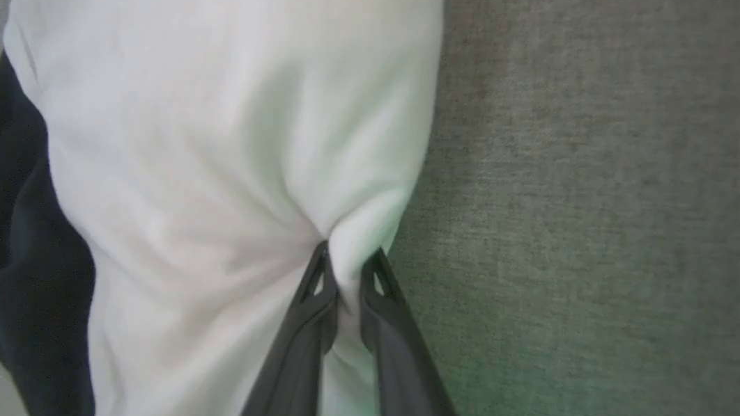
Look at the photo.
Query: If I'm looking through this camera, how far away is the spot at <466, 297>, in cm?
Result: 10.4 centimeters
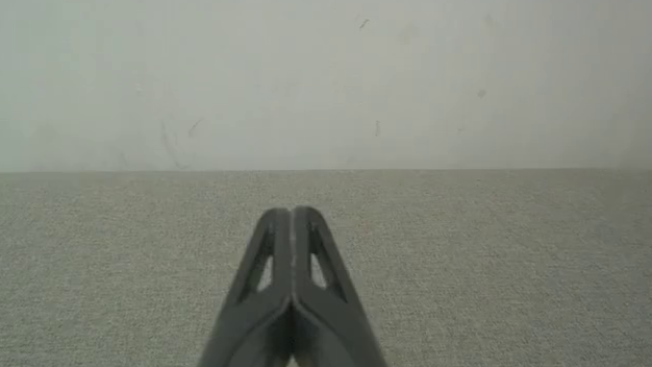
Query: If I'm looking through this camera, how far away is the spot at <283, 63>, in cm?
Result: 59.1 centimeters
